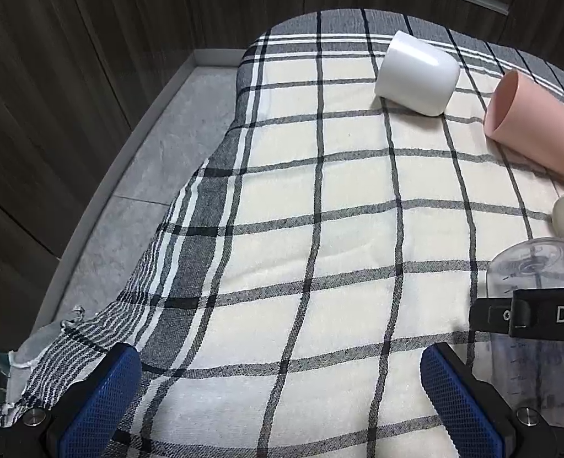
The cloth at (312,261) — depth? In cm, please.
21.5

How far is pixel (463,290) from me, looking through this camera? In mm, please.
201

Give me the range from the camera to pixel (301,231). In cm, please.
22.7

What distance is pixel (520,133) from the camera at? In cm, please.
23.0

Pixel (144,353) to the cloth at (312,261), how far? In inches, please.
4.7

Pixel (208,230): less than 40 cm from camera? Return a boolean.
true

